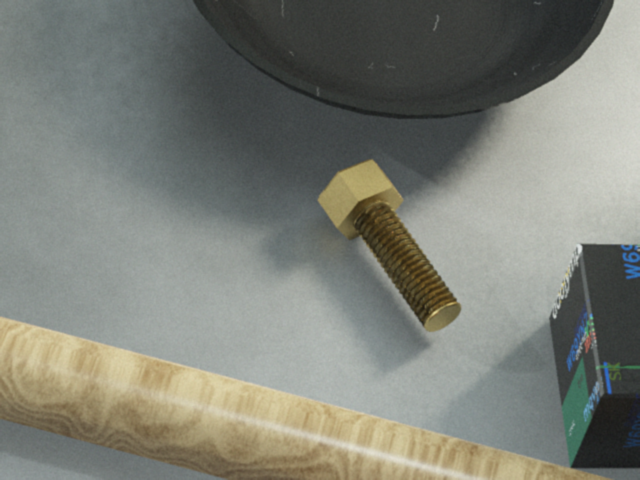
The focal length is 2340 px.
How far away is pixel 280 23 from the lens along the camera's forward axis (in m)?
0.682

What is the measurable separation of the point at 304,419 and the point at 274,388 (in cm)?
3.5

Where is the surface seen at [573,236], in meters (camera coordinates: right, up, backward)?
(0.071, 0.001, -0.656)

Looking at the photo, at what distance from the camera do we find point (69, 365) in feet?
1.908

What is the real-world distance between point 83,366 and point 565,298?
0.131 meters

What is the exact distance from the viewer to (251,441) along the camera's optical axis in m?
0.578

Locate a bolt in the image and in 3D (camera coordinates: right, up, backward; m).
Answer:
(389, 240), at (0.019, 0.000, -0.629)

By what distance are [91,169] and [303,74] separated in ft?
0.220

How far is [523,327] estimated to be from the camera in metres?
0.636

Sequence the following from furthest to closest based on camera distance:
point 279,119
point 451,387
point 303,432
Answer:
point 279,119 > point 451,387 > point 303,432

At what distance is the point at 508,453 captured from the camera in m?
0.587

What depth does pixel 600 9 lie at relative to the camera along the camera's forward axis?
66.6cm

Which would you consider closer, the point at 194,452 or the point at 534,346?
the point at 194,452

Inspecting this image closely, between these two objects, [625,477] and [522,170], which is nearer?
[625,477]

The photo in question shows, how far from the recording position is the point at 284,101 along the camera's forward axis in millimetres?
671

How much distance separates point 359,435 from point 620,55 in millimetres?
175

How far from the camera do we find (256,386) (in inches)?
23.21

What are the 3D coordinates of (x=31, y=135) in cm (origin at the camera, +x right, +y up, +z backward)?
(-8.0, 2.9, -65.3)
